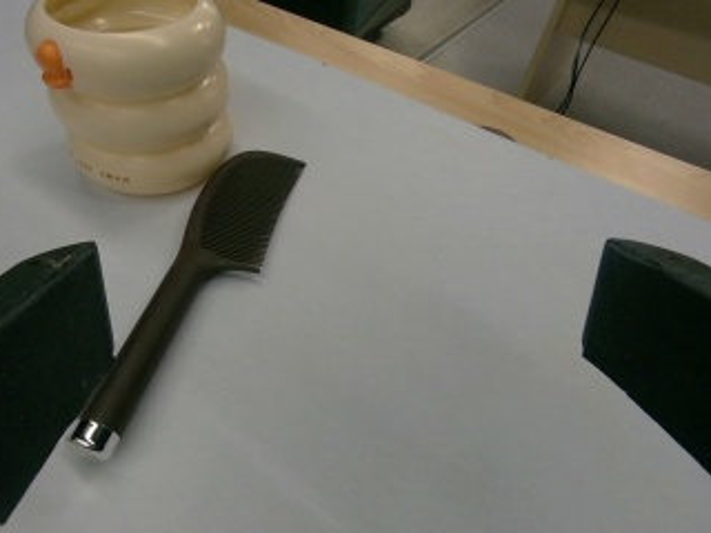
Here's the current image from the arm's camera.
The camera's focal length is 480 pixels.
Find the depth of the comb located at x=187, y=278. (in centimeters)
That's 24.7 centimeters.

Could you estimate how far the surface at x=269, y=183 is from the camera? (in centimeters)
Around 31.6 centimeters.

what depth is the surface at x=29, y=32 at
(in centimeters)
About 23.4 centimeters.

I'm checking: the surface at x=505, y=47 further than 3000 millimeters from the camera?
no

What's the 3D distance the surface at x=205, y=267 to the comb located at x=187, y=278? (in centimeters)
Around 1.3 centimeters, point to point.

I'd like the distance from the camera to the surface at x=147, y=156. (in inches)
10.8 inches, roughly.

